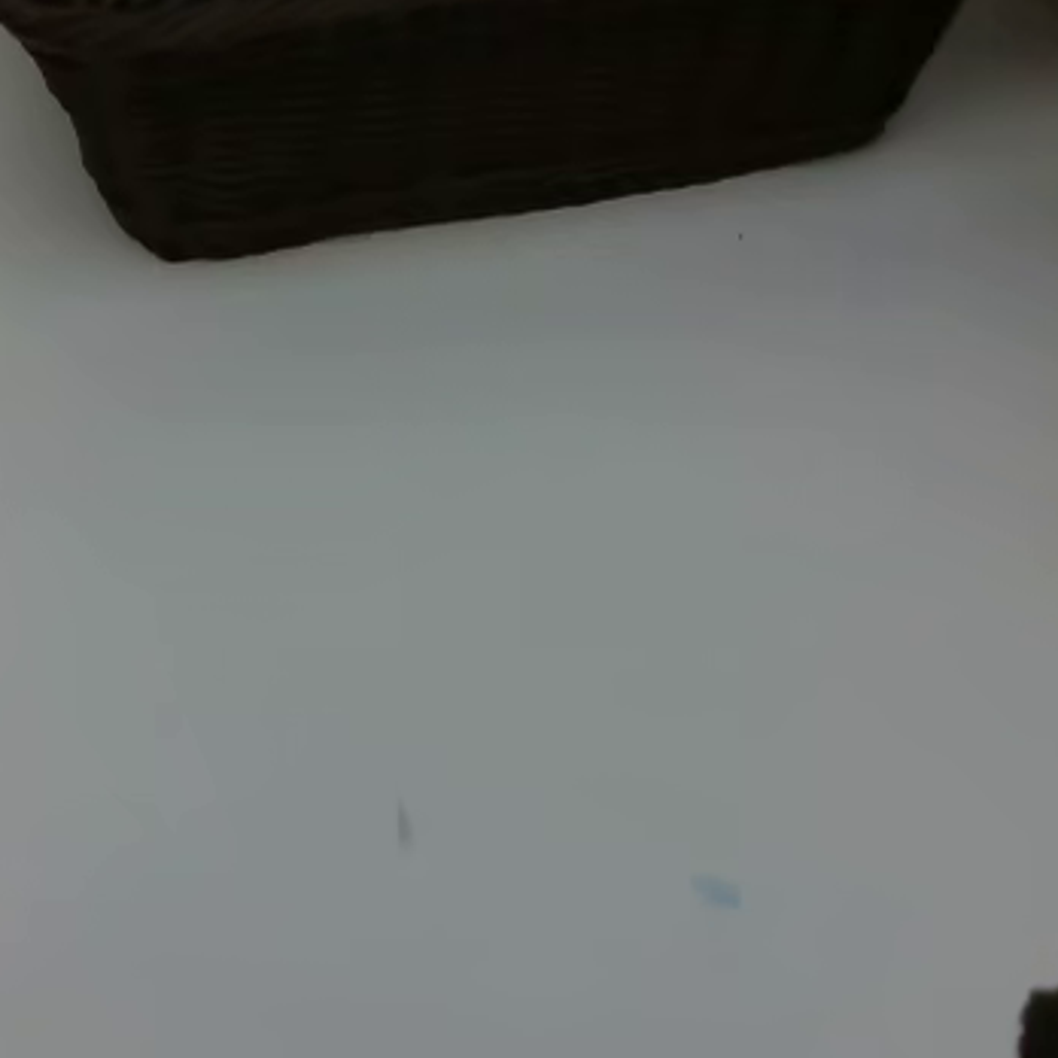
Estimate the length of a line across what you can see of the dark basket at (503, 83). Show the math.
Actual span ≈ 25.4 cm
Opposite edges: (38, 65), (922, 65)
Span in the image = 922 - 38 = 884 px
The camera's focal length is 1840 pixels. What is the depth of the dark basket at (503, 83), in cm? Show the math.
Depth = focal length × actual span / span in the image = 1840 × 25.4 / 884 = 52.9 cm
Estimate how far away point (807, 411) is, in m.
0.51
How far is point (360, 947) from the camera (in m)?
0.42
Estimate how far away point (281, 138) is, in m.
0.50
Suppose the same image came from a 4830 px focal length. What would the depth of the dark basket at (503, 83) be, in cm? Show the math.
Depth = focal length × actual span / span in the image = 4830 × 25.4 / 884 = 138.8 cm
